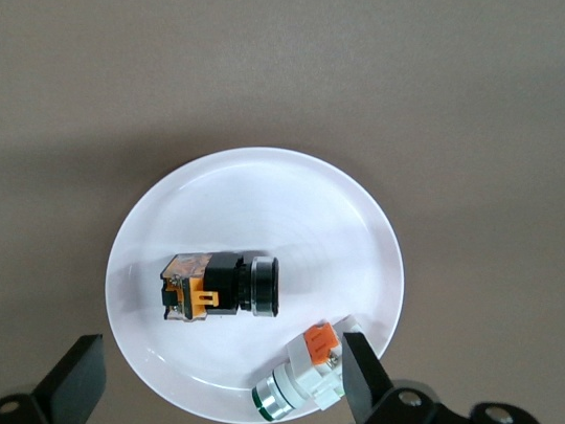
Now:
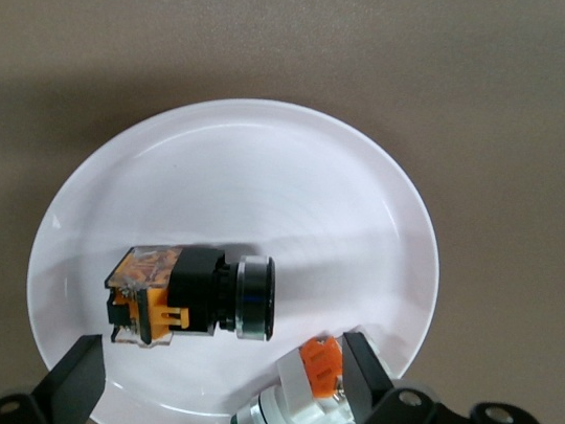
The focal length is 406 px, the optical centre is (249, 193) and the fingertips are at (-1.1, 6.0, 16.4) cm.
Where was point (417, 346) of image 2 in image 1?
[393, 328]
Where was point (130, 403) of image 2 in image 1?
[173, 375]
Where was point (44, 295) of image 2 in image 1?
[116, 289]
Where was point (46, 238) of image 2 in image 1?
[118, 248]
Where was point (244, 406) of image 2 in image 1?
[261, 379]
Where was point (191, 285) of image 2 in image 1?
[219, 276]
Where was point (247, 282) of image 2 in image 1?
[258, 274]
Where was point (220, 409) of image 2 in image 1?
[242, 384]
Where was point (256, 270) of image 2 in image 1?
[265, 266]
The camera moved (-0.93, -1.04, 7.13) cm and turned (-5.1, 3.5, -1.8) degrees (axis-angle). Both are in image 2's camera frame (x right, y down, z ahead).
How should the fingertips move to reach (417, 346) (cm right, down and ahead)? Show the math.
Match in image 1: (393, 328)
Lens distortion: small
Corrected for the turn = (393, 328) rotated by (5.1, -3.5, 1.8) degrees = (359, 291)
Disparity in x = 359 - 417 = -58 px
Pixels from centre = 359 - 249 = 110 px
Depth = (focal length * move right - pixels from centre * move ahead) / disparity = (406 * (-0.93) - 110 * 7.13) / (-58) = (-377.58 - 784.3) / (-58) = -1161.88 / (-58) = 20.0 cm
Right of the camera = (x - centre x) * depth / focal length = (417 - 249) * 20.0 / 406 = 8.3 cm
Down from the camera = (y - centre y) * depth / focal length = (346 - 193) * 20.0 / 406 = 7.5 cm
Offset = (right, down, depth) - fingertips = (8.3, 7.5, 20.0) - (-1.1, 6.0, 16.4) = (9.4, 1.5, 3.6) cm
Between the fingers? no
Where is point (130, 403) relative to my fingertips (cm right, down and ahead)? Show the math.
Match in image 1: (173, 375)
Lens distortion: small
Corrected for the turn = (173, 375) rotated by (5.1, -3.5, 1.8) degrees = (145, 333)
Disparity in y = 333 - 403 = -70 px
Pixels from centre = 333 - 193 = 140 px
Depth = (focal length * move down - pixels from centre * move ahead) / disparity = (406 * (-1.04) - 140 * 7.13) / (-70) = (-422.24 - 998.2) / (-70) = -1420.44 / (-70) = 20.3 cm
Right of the camera = (x - centre x) * depth / focal length = (130 - 249) * 20.3 / 406 = -6.0 cm
Down from the camera = (y - centre y) * depth / focal length = (403 - 193) * 20.3 / 406 = 10.5 cm
Offset = (right, down, depth) - fingertips = (-6.0, 10.5, 20.3) - (-1.1, 6.0, 16.4) = (-4.9, 4.5, 3.9) cm
Between the fingers? no
